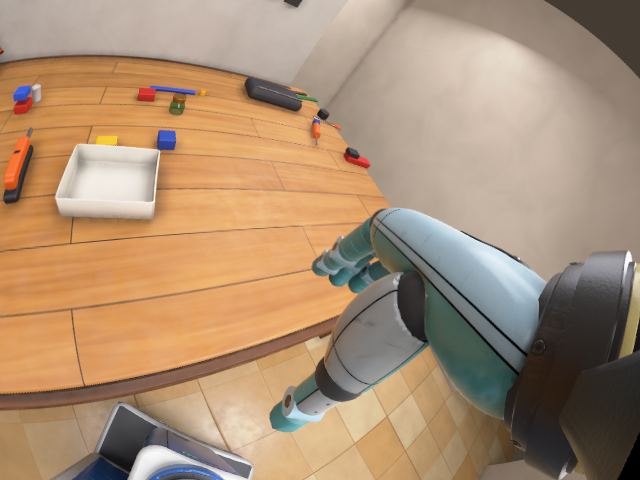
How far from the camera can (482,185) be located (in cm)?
146.1

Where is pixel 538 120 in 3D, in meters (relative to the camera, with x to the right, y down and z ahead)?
(1.395, -0.763, 1.084)

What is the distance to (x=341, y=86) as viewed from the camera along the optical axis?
2.28 m

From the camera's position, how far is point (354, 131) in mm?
2236

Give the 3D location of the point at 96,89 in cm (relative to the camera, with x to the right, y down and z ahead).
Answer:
(-76.0, -51.1, 52.3)

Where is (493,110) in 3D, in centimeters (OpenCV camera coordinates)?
(118.0, -88.1, 130.6)

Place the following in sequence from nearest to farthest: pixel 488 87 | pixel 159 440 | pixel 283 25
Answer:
1. pixel 159 440
2. pixel 283 25
3. pixel 488 87

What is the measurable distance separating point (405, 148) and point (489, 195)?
764 mm

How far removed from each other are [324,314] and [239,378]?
0.74m

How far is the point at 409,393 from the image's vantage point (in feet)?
4.78

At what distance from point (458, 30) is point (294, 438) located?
287.2 centimetres

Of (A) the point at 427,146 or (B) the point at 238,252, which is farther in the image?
(A) the point at 427,146

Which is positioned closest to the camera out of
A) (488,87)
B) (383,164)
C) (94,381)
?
(94,381)

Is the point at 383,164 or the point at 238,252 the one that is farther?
the point at 383,164

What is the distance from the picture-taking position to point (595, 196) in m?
0.87

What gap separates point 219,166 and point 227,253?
0.915 ft

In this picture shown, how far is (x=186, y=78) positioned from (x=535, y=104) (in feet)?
6.50

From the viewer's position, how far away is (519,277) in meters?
0.06

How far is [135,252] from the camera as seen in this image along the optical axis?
400 millimetres

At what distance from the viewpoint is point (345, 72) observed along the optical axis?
2146 millimetres

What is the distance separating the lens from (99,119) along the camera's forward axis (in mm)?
484

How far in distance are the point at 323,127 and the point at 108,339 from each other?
1.22m
